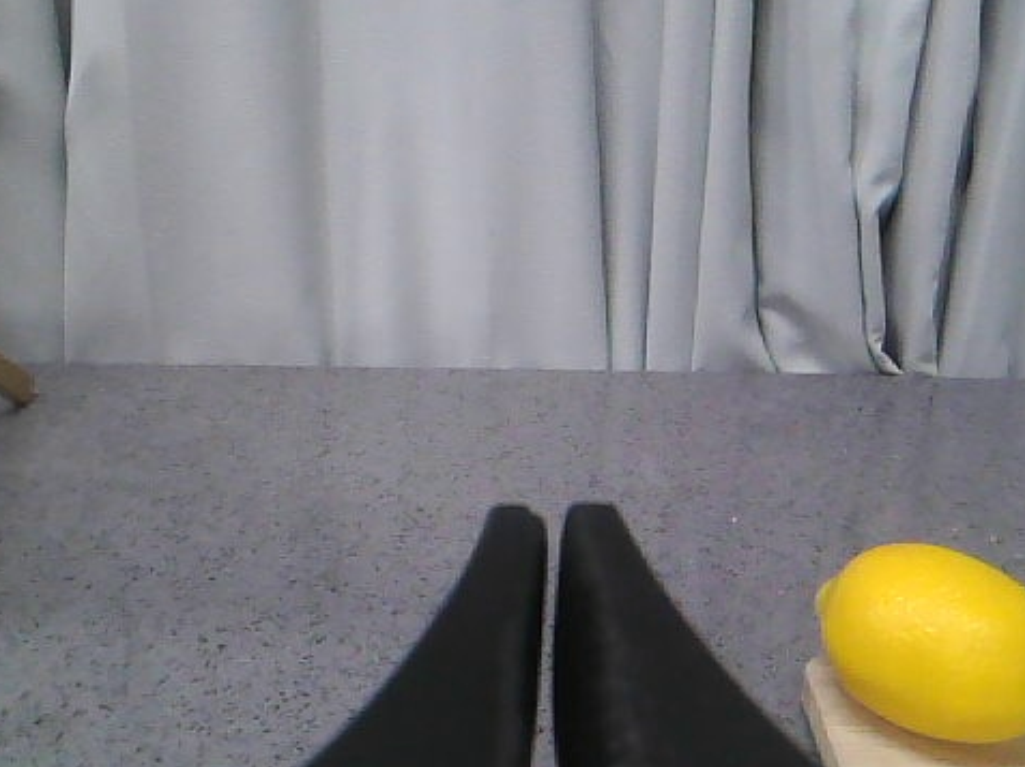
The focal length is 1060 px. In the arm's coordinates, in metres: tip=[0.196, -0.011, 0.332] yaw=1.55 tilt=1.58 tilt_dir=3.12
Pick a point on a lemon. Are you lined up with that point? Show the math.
Lemon: pixel (946, 641)
Where the gripper would land, going straight down: below the picture
Offset right in the picture ≈ 0.141 m
Offset up in the picture ≈ 0.201 m
Picture right, in the arm's axes = (cos(yaw), sin(yaw)) = (cos(1.55), sin(1.55)) = (0.021, 1.000)
Picture up, in the arm's axes = (-sin(yaw), cos(yaw)) = (-1.000, 0.021)
Move = offset right × picture right + offset up × picture up = 0.141 × (0.021, 1.000) + 0.201 × (-1.000, 0.021) = (-0.198, 0.145) m
Target = tip + move = (0.196, -0.011) + (-0.198, 0.145) = (-0.002, 0.134) m
Distance to move = √((-0.198)² + 0.145²) = 0.245 m
Lined up (within 0.02 m)? 0.245 ≥ 0.02, so no
